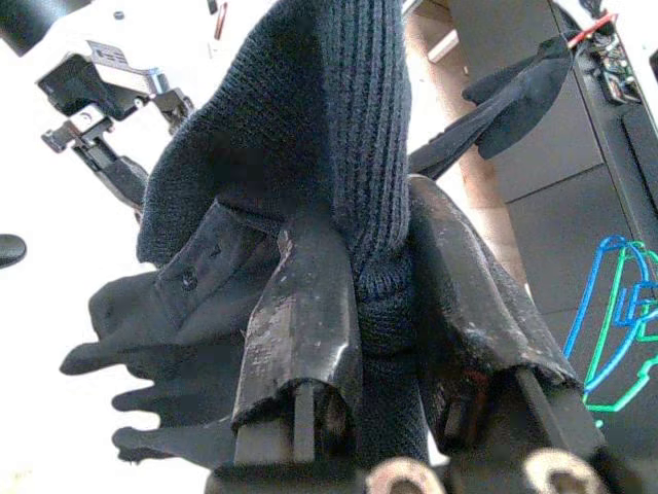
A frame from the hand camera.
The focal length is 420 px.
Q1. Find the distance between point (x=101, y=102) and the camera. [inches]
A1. 8.0

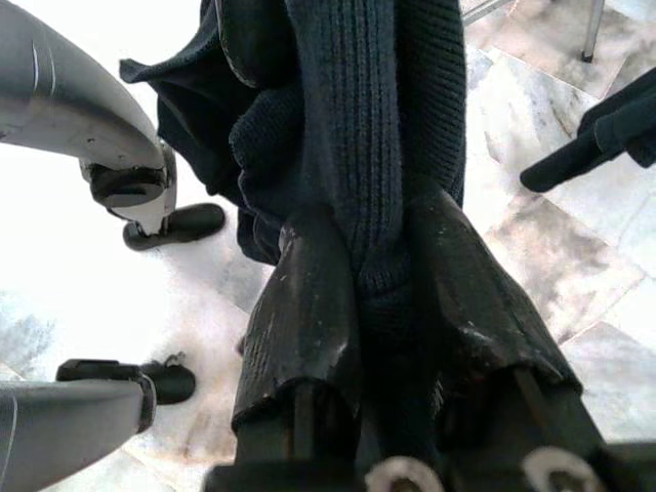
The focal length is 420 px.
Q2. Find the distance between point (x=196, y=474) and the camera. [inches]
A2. 27.6

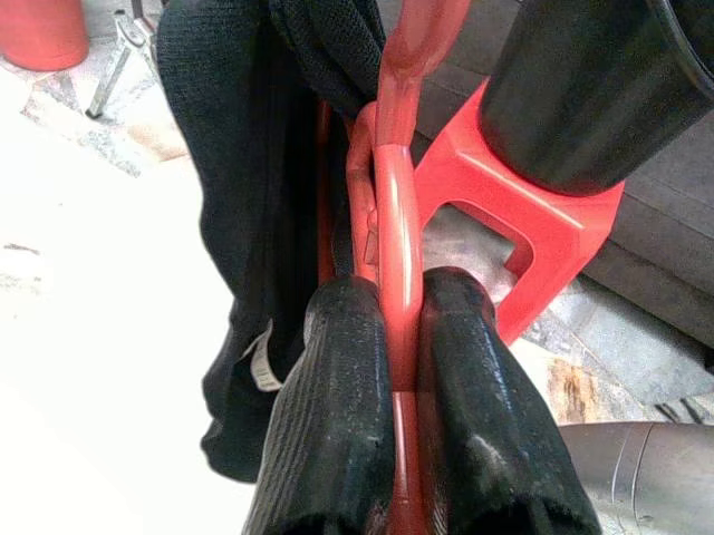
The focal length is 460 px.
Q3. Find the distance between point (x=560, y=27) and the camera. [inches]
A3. 19.3

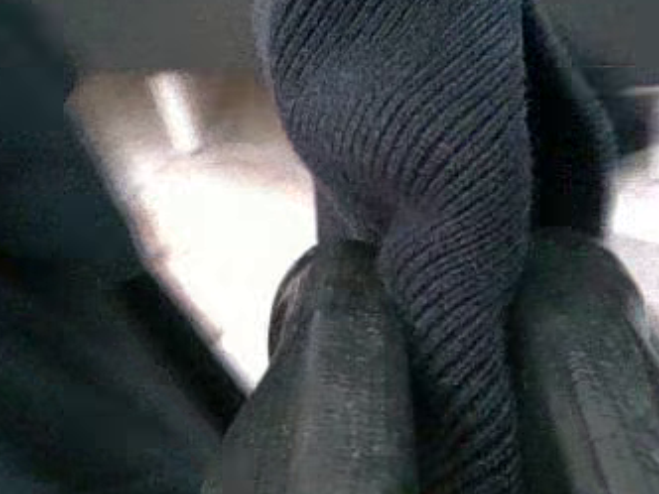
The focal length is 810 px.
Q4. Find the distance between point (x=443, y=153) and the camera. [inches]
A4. 2.8

